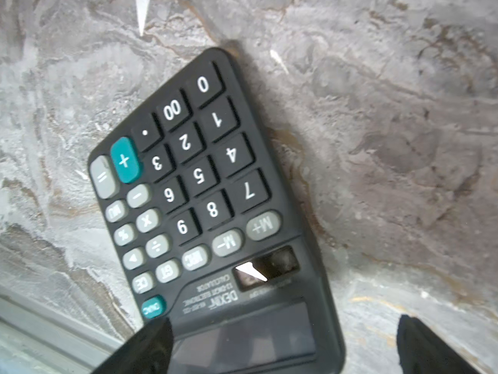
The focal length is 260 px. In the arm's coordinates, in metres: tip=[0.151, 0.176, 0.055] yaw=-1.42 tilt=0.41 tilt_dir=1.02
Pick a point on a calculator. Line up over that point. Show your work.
Calculator: at (215, 242)
Where the gripper would land: (302, 297)
Gap right in the picture ≈ -0.046 m
Gap up in the picture ≈ 0.016 m
Picture right, in the arm's axes = (cos(yaw), sin(yaw)) = (cos(-1.42), sin(-1.42)) = (0.150, -0.989)
Picture up, in the arm's axes = (-sin(yaw), cos(yaw)) = (0.989, 0.150)
Move = gap right × picture right + gap up × picture up = -0.046 × (0.150, -0.989) + 0.016 × (0.989, 0.150) = (0.009, 0.048) m
Target = tip + move = (0.151, 0.176) + (0.009, 0.048) = (0.160, 0.224) m
Length of the move = √(0.009² + 0.048²) = 0.049 m
Lined up to begin with (within 0.02 m)? 0.049 ≥ 0.02, so no
